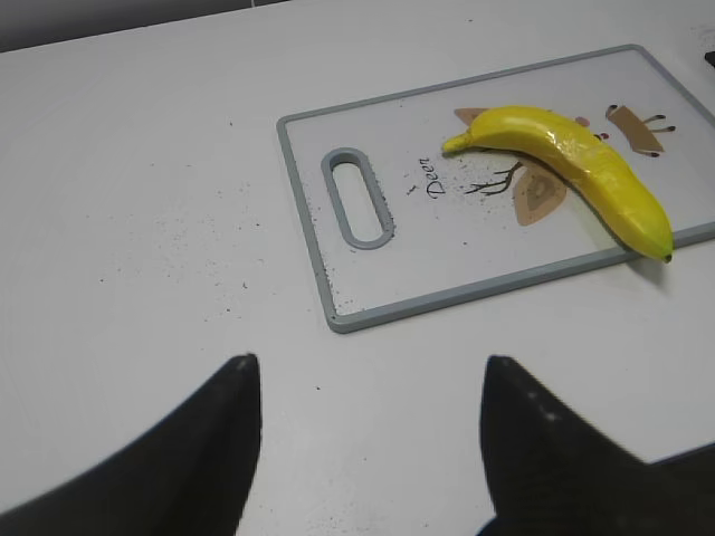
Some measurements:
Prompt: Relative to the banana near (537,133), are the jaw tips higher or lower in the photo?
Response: lower

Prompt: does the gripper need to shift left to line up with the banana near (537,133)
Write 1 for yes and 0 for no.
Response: 0

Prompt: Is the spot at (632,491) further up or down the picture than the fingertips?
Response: down

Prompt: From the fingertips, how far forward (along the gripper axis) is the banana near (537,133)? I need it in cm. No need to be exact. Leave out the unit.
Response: 33

